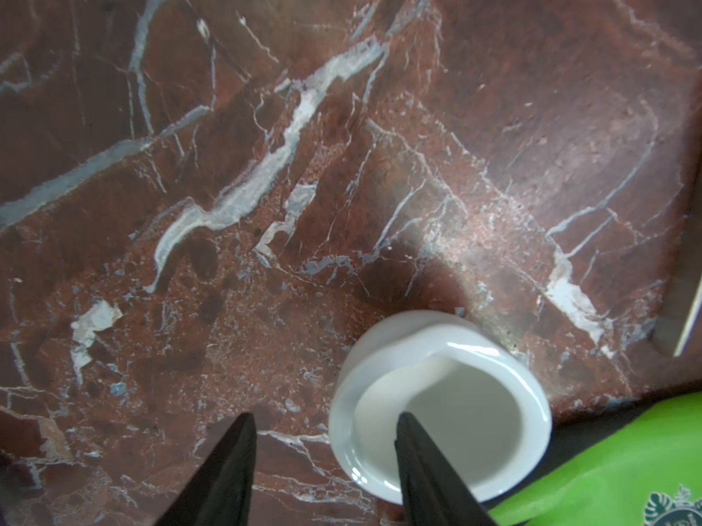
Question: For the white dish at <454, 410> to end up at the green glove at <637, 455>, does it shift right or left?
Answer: right

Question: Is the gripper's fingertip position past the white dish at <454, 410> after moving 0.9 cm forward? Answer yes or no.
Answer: no

